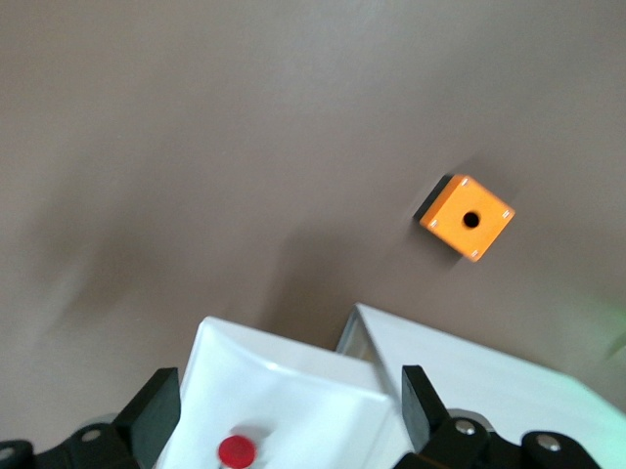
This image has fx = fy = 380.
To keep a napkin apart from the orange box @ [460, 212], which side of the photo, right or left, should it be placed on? Left
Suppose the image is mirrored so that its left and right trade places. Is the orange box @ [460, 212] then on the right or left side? Left
